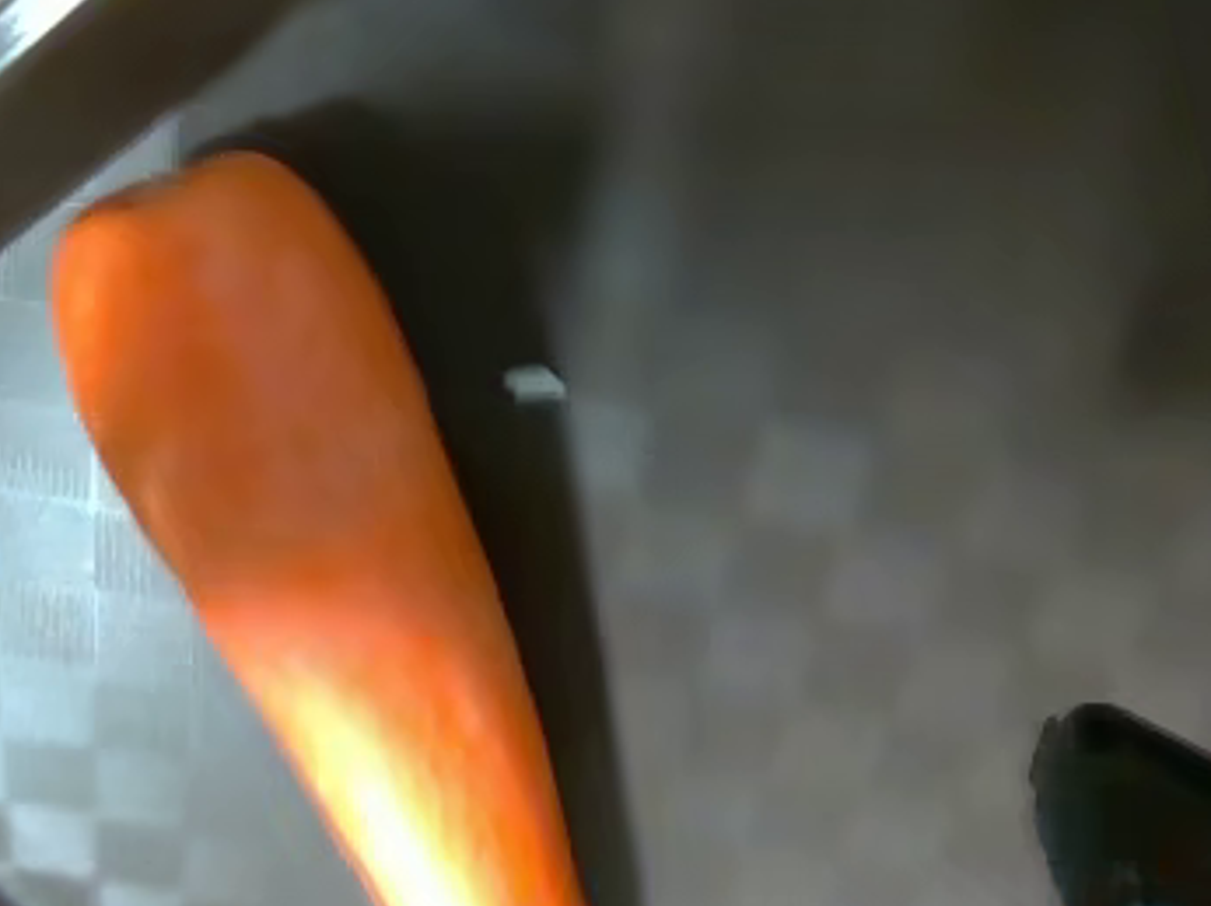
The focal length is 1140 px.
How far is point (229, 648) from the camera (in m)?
0.115
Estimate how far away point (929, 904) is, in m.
0.151
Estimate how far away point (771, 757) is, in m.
0.143
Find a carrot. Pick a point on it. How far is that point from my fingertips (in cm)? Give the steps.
Where the fingertips would meet: pixel (483, 775), depth ≈ 9.5 cm
Carrot: pixel (243, 372), depth ≈ 10.4 cm
Forward = object depth - fingertip depth = 10.4 - 9.5 = 0.9 cm
Right of the fingertips ≈ -2.2 cm
Down from the fingertips ≈ -3.4 cm
Distance = √(forward² + right² + down²) = √(0.9² + (-2.2)² + (-3.4)²) = 4.1 cm
